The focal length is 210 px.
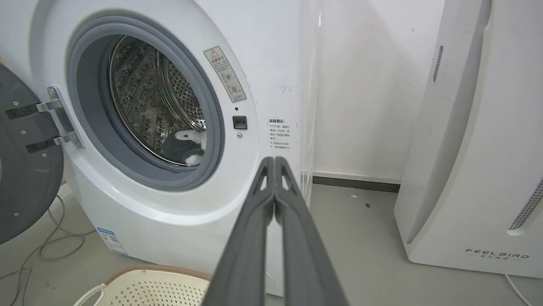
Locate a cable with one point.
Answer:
(51, 246)

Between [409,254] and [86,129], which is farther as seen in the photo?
[409,254]

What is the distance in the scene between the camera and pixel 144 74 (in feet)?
1.754

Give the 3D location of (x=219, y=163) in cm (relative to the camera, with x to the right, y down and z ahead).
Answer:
(-9.5, 2.5, 39.2)

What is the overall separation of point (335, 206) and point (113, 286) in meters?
0.725

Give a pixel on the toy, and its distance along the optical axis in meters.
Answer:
(186,146), 0.562 meters

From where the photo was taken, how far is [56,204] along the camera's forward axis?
0.932m

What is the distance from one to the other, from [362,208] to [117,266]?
0.868m

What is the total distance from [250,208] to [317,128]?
786 mm

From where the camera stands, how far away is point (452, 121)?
0.417 m

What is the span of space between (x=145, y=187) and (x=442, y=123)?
2.216 feet

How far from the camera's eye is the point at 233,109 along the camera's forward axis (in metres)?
0.328

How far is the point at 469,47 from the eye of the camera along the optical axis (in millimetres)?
352

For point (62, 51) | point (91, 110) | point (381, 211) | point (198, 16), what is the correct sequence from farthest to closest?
point (381, 211)
point (91, 110)
point (62, 51)
point (198, 16)

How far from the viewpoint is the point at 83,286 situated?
590 mm

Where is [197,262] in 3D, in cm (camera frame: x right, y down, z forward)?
(-18.7, 29.1, 53.9)

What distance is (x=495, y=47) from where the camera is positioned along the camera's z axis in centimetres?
31.4

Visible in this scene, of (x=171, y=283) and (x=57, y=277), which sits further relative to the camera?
(x=57, y=277)

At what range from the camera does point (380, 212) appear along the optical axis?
78.2 centimetres
